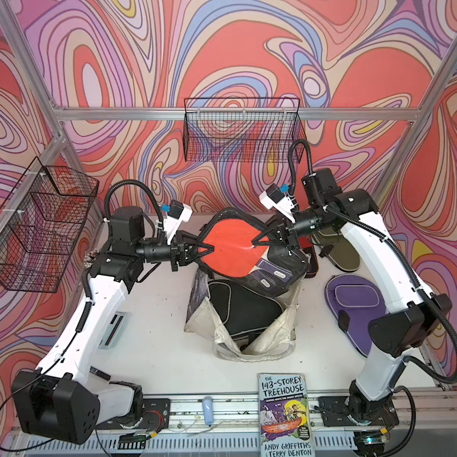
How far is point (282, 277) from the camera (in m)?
0.713
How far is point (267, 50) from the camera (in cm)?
80.8
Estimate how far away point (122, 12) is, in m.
0.733
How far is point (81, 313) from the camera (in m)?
0.463
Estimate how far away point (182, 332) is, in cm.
89.1
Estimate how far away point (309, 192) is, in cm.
62.1
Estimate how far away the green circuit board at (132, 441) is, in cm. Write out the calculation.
Edge pixels: (117, 441), (146, 441)
True size ≈ 7.4 cm
Size in the image = 146 - 117 = 29 px
Focal length ≈ 280 px
Depth = focal length * true size / size in the image = 280 * 7.4 / 29 = 71.4 cm
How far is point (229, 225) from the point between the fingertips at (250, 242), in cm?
7.6
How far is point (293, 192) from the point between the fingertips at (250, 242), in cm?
15.6
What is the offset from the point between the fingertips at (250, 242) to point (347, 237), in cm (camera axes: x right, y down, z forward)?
17.5, -1.1, -12.7
